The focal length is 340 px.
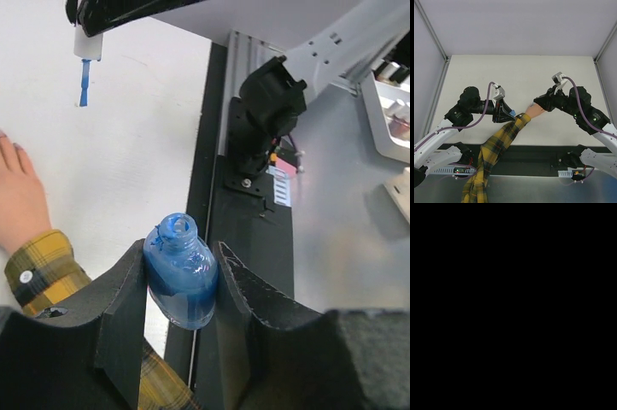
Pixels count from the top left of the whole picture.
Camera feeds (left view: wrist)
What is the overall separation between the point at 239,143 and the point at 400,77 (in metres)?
0.472

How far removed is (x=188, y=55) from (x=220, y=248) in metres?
0.587

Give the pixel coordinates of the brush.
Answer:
(85, 81)

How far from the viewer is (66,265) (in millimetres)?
335

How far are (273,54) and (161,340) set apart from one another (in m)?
0.625

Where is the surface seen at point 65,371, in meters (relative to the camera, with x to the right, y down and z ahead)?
(-0.020, 0.024, 0.047)

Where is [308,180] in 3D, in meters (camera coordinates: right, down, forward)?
(0.174, -0.041, 0.581)

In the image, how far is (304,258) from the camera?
499mm

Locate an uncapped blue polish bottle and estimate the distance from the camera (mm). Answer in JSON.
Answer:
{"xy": [182, 277], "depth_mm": 115}

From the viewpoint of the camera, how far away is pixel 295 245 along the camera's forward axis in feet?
1.657

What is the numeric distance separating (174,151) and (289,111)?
17.5 cm

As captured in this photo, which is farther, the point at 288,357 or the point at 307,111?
the point at 307,111

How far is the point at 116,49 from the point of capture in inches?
22.69

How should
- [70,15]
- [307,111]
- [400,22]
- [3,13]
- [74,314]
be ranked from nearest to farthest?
[74,314]
[70,15]
[400,22]
[3,13]
[307,111]

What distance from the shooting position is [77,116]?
482mm

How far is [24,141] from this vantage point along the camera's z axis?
0.434 meters

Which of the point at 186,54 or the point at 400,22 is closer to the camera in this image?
the point at 400,22

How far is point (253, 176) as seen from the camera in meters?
0.533

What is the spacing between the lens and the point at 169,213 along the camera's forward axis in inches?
18.14
